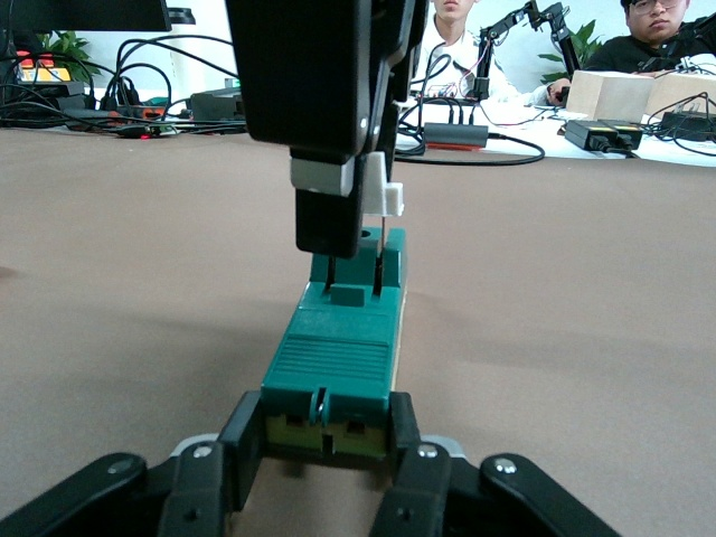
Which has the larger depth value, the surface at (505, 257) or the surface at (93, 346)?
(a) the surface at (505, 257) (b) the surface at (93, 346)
(a) the surface at (505, 257)
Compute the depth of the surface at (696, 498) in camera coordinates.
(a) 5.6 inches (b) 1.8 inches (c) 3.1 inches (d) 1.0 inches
(a) 5.6 inches
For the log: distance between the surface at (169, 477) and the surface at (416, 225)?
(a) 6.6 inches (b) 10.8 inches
(b) 10.8 inches
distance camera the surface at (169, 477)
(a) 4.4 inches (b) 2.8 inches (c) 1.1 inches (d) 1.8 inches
(a) 4.4 inches
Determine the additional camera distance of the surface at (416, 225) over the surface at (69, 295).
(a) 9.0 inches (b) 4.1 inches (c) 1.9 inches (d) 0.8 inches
(b) 4.1 inches
